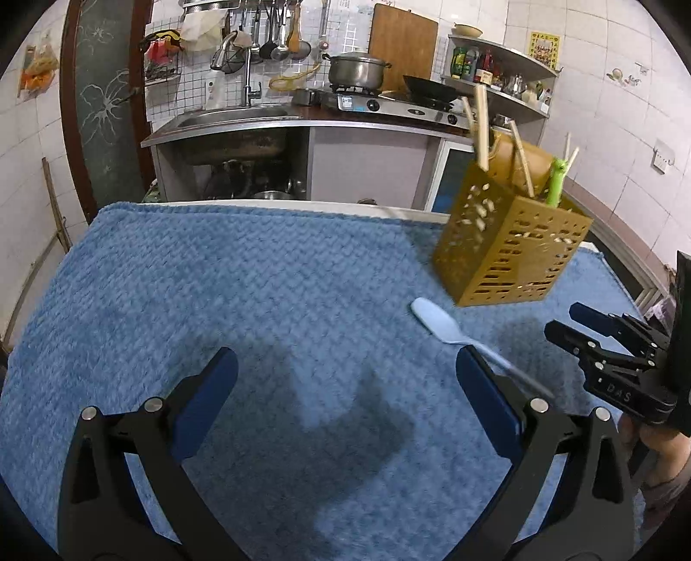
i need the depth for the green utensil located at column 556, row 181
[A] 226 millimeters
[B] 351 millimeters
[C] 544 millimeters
[A]

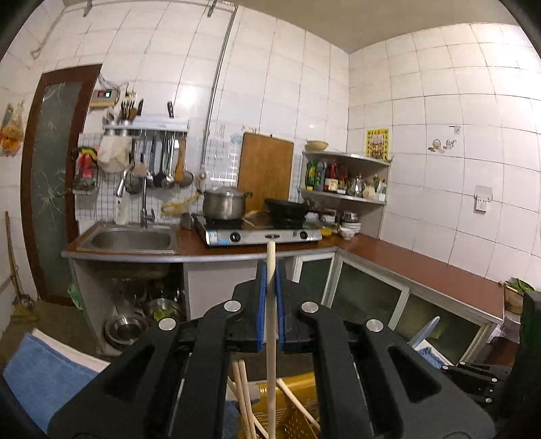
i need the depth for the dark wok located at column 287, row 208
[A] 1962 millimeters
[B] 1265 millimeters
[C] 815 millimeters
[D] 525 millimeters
[B]

